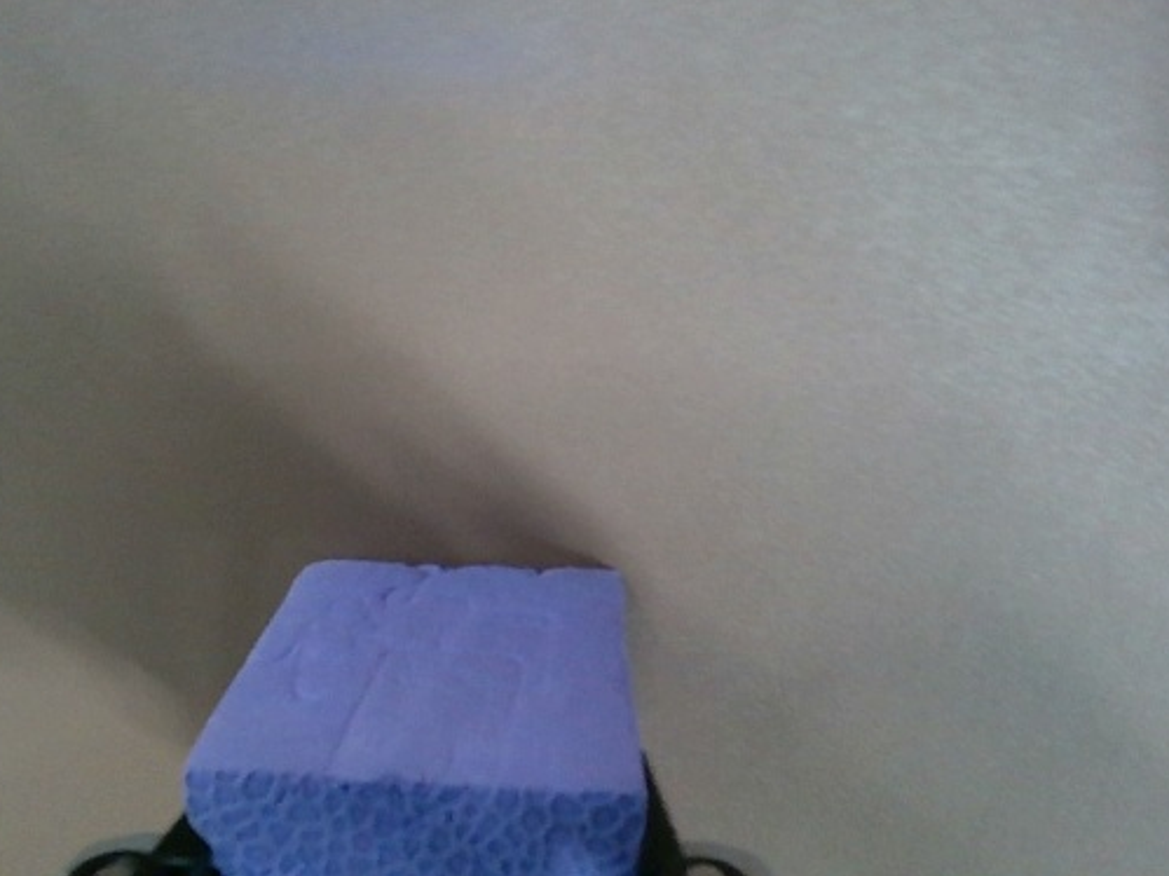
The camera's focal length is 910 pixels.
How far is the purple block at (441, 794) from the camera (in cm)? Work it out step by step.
Physical size: about 5.8 cm
Opposite edges: (188, 794), (643, 794)
Apparent size = 643 - 188 = 455 px
Depth = focal length * physical size / apparent size = 910 * 5.8 / 455 = 11.6 cm
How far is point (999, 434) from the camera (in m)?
0.148
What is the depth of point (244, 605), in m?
0.175
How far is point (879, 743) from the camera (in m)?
0.173
